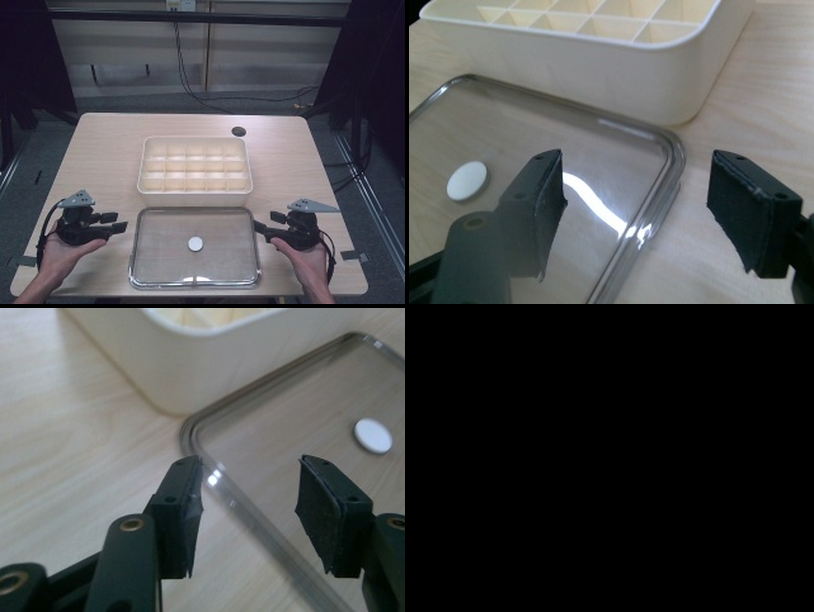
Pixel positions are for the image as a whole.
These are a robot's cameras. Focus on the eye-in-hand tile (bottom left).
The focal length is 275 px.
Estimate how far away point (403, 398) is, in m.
0.30
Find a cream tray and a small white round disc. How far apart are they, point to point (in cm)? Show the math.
Cream tray: at (222, 365), depth ≈ 17.8 cm
Small white round disc: at (372, 436), depth ≈ 24.1 cm
Offset in the image plane ≈ 13.9 cm
Depth offset = 24.1 - 17.8 = 6.3 cm
Total distance = sqrt(offset in the image plane^2 + depth offset^2) = sqrt(13.9^2 + 6.3^2) = 15.3 cm
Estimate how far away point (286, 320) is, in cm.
19.1
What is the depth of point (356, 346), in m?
0.33
